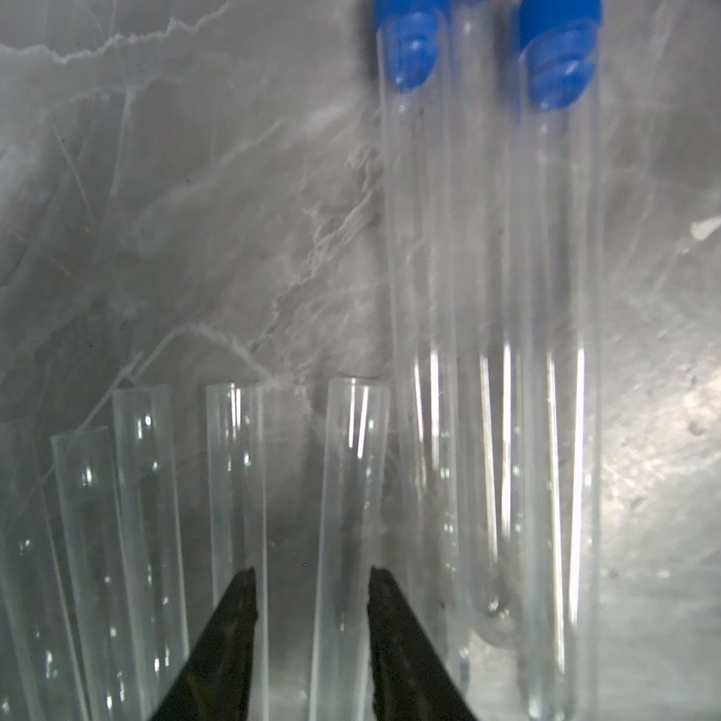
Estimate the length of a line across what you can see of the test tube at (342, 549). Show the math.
Real size: about 1.7 cm
Opposite edges: (318, 548), (382, 552)
Size in the image = sqrt((382 - 318)^2 + (552 - 548)^2) = 64 px
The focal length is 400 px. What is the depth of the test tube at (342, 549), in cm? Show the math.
Distance = focal length * real size / size in the image = 400 * 1.7 / 64 = 10.6 cm
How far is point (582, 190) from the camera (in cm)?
9.3
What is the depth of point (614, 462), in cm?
9.4
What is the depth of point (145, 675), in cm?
12.7
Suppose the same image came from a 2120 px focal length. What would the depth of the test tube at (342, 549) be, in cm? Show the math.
Distance = focal length * real size / size in the image = 2120 * 1.7 / 64 = 56.3 cm
